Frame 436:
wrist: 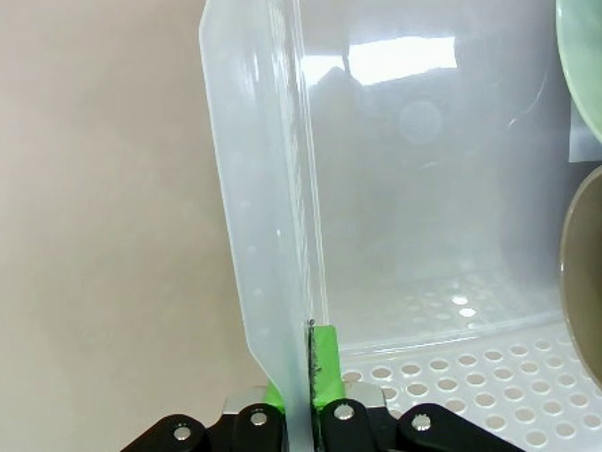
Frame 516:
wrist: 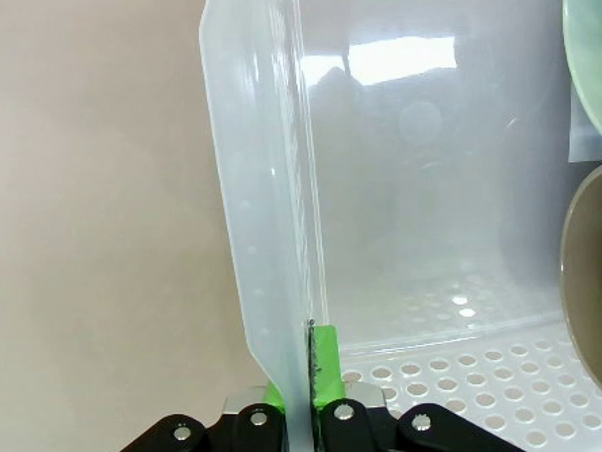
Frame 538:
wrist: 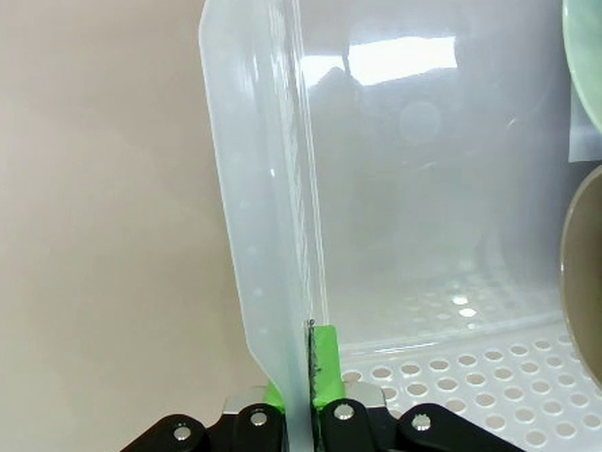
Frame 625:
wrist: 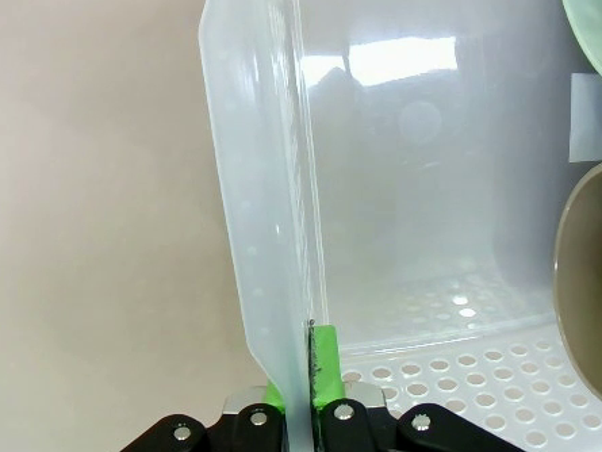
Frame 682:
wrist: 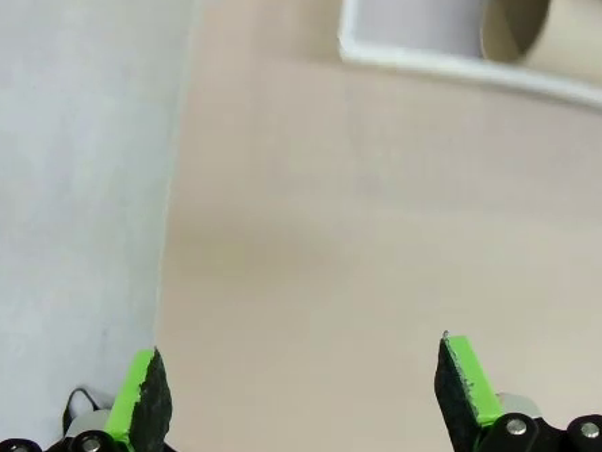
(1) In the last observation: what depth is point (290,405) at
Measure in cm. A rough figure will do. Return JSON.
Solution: {"result_cm": 35}
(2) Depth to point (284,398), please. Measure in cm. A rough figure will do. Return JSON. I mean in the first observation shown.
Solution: {"result_cm": 11}
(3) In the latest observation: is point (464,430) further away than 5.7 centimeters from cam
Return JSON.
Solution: {"result": true}
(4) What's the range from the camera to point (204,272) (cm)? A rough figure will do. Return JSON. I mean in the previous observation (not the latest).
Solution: {"result_cm": 22}
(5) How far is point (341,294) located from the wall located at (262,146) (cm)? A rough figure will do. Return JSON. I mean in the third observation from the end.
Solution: {"result_cm": 13}
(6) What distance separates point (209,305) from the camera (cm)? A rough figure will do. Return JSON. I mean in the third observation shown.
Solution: {"result_cm": 22}
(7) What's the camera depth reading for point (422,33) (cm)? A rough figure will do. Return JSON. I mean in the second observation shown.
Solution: {"result_cm": 17}
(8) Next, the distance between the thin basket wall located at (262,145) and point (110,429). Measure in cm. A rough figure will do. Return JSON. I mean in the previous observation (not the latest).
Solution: {"result_cm": 25}
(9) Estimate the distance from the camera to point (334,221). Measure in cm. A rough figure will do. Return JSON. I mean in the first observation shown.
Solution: {"result_cm": 19}
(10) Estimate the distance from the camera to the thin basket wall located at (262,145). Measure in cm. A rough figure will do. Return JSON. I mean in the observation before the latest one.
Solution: {"result_cm": 9}
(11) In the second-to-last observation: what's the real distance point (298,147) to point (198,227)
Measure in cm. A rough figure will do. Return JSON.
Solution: {"result_cm": 6}
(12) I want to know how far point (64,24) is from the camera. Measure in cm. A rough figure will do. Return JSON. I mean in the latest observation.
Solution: {"result_cm": 90}
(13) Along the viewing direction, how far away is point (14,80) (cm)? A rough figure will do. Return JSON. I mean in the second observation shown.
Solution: {"result_cm": 19}
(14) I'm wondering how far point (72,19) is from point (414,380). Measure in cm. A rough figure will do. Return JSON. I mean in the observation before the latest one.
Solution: {"result_cm": 21}
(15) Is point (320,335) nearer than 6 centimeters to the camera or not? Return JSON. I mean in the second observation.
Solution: {"result": false}
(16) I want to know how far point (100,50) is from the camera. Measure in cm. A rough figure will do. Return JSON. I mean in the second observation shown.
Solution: {"result_cm": 18}
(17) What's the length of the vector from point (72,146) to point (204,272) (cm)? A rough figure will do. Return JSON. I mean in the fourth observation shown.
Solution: {"result_cm": 8}
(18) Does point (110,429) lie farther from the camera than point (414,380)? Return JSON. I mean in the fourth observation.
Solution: {"result": true}
